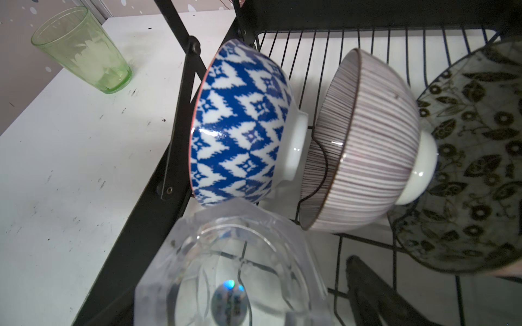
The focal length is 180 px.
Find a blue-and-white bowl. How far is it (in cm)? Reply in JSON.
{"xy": [243, 124], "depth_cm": 9.4}
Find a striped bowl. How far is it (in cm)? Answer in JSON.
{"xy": [367, 146], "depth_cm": 7.7}
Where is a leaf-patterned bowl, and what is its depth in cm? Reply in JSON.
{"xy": [474, 169], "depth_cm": 13.1}
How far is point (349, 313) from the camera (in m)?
0.129
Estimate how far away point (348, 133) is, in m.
0.076
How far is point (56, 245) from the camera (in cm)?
21.0
